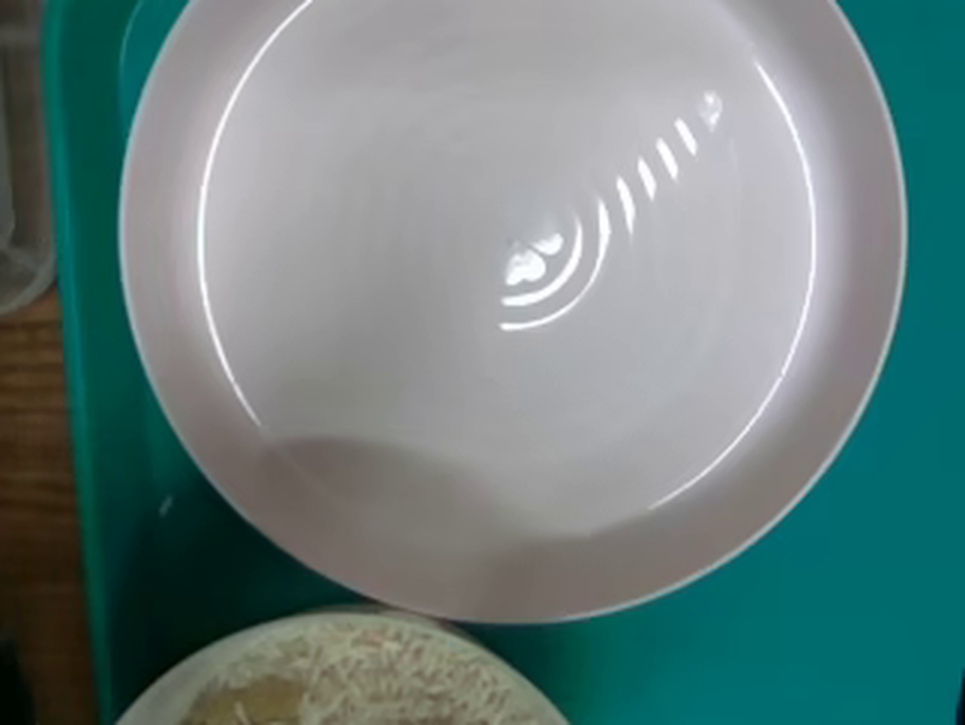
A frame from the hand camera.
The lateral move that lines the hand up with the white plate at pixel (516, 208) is 0.005m to the right.
